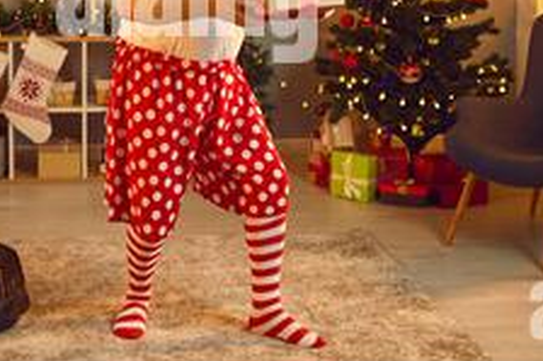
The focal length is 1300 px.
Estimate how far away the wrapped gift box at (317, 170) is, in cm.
581.6
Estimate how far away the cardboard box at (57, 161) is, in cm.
600.4
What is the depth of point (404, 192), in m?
5.430
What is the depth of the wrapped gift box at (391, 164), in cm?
552.0
